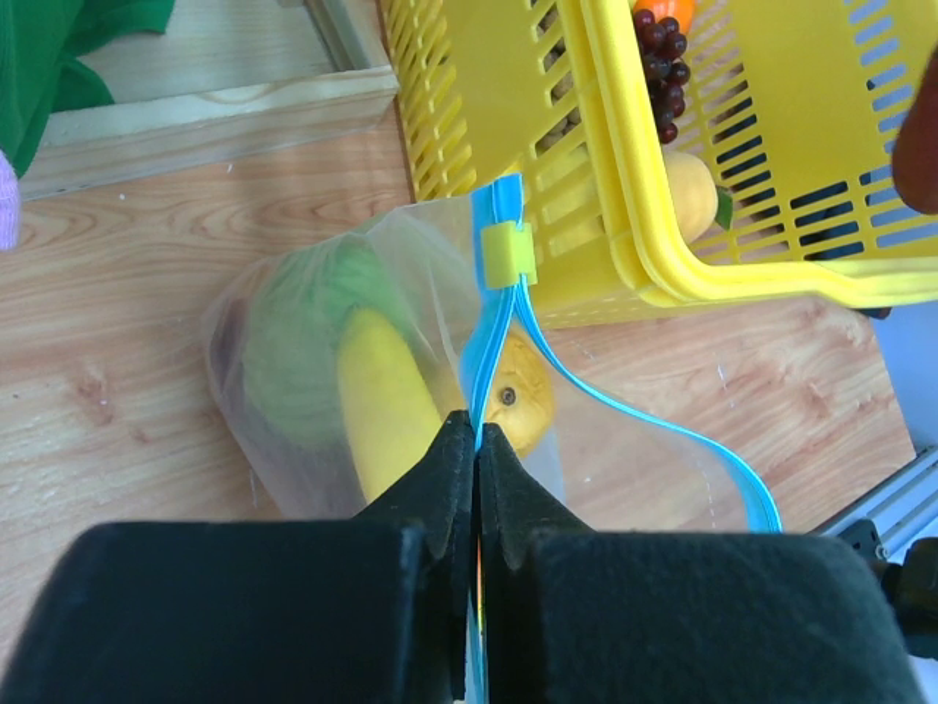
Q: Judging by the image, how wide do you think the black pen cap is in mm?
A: I can't see the black pen cap here.
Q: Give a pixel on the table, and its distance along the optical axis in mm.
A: (x=116, y=367), 312 millimetres
